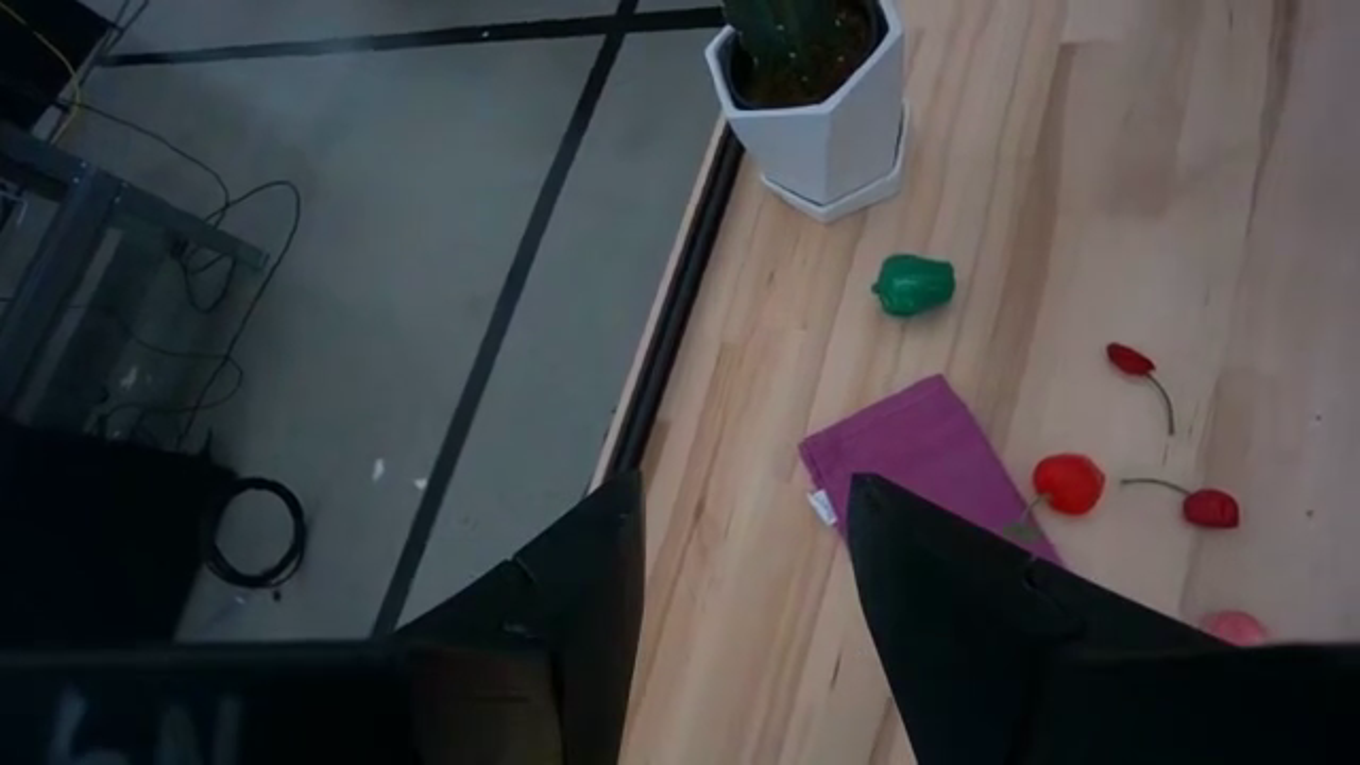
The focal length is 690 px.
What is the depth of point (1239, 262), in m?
0.453
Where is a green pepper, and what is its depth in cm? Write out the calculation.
Pixel: (914, 287)
Edges: (874, 285), (955, 285)
Size in the image = 955 - 874 = 81 px
Actual size ≈ 5.7 cm
Depth = focal length * actual size / size in the image = 690 * 5.7 / 81 = 48.6 cm
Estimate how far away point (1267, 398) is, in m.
0.423
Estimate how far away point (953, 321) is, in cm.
52.0
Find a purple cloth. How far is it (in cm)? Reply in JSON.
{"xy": [914, 438], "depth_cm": 49.1}
